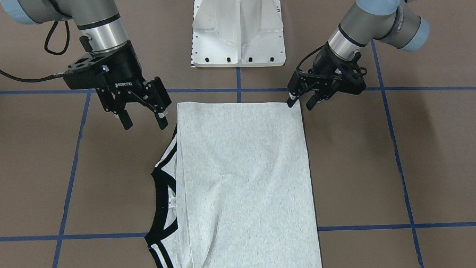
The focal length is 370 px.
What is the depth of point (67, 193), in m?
0.85
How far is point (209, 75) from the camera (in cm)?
101.7
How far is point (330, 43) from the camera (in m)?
0.81
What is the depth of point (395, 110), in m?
1.00
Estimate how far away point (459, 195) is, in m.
0.89
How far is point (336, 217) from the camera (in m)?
0.86
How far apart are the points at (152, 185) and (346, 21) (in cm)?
56.8
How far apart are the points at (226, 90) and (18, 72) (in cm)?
56.6
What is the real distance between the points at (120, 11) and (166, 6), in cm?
13.5
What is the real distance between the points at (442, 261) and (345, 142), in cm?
36.3
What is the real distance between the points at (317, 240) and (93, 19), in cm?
60.3
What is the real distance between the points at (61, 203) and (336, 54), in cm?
70.5
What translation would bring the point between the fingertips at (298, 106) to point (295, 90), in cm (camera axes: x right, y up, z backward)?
-1.3, 2.3, 7.6
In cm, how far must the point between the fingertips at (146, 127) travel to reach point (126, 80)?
12.1
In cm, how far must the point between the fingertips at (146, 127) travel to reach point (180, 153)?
13.8
